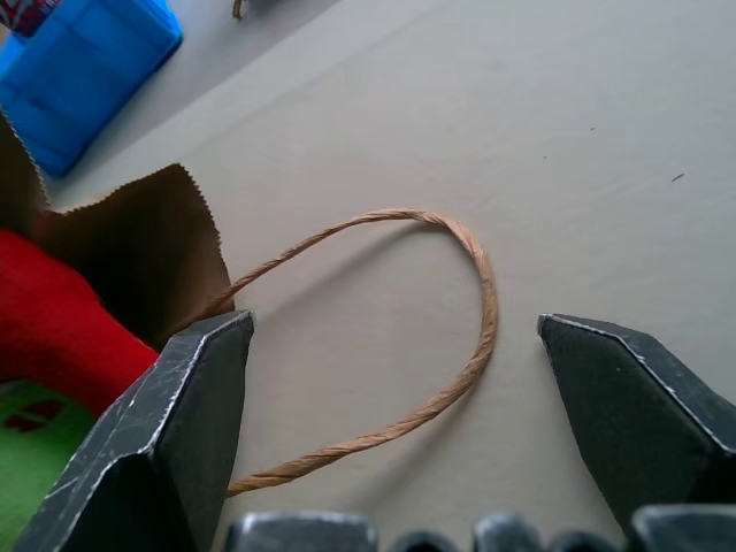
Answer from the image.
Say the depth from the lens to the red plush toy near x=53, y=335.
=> about 12.4 centimeters
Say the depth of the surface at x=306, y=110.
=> about 20.5 centimeters
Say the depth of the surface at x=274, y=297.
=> about 15.8 centimeters
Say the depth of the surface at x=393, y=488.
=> about 10.5 centimeters
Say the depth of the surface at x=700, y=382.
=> about 6.6 centimeters
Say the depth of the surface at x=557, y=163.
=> about 12.5 centimeters
